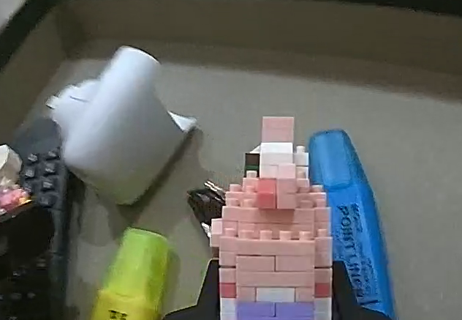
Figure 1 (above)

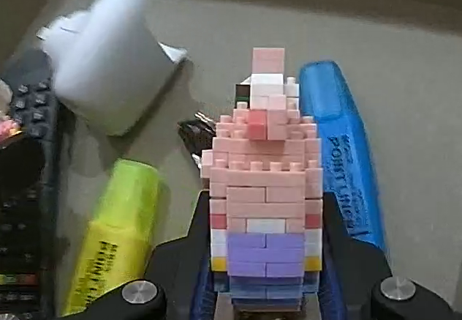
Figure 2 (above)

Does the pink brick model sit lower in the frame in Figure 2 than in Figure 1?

no

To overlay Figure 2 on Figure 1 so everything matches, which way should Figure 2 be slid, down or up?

down

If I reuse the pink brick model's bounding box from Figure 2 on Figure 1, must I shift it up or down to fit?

down

